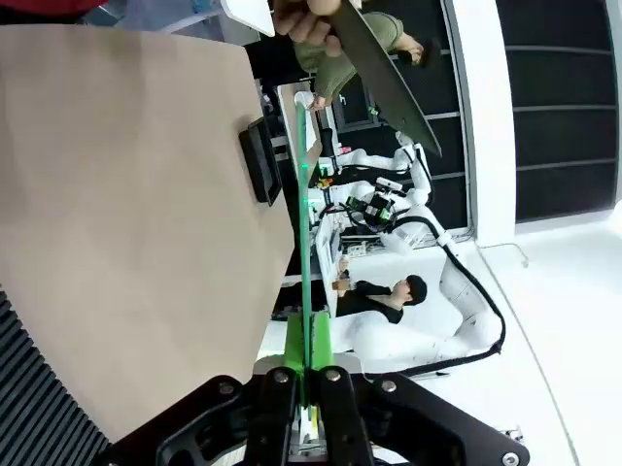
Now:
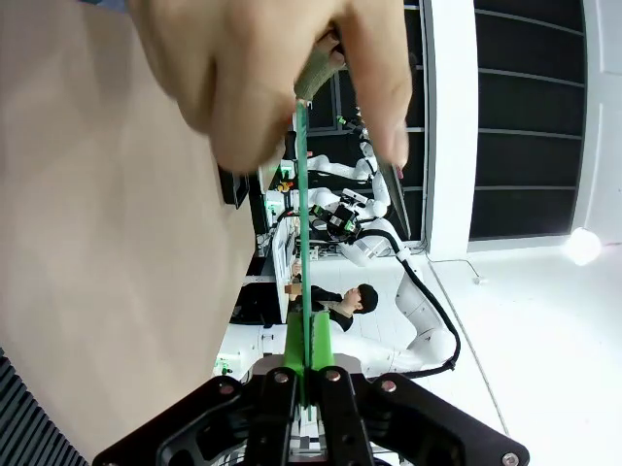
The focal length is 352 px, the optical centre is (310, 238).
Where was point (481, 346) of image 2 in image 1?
[534, 329]
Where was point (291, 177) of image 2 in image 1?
[330, 173]
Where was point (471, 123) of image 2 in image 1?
[505, 105]
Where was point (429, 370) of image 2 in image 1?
[475, 355]
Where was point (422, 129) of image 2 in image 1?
[457, 114]
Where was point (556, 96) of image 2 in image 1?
[585, 67]
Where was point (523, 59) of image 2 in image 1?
[548, 33]
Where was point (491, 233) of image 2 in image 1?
[537, 213]
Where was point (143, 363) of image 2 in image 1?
[177, 359]
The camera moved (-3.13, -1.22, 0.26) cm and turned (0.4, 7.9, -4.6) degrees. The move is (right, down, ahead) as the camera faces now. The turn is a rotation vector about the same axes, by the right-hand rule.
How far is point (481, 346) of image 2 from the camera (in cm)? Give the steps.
In image 1: (534, 329)
Lens distortion: too large to triangulate
Depth by eye ≈ 334.5 cm
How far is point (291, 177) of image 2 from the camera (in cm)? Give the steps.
In image 1: (330, 173)
Lens distortion: small
Without the rotation = (330, 173) rotated by (-0.4, -7.9, 4.6) degrees = (286, 175)
Disparity in x = 286 - 291 = -5 px, too small to triangulate
Depth by eye ≈ 262.6 cm
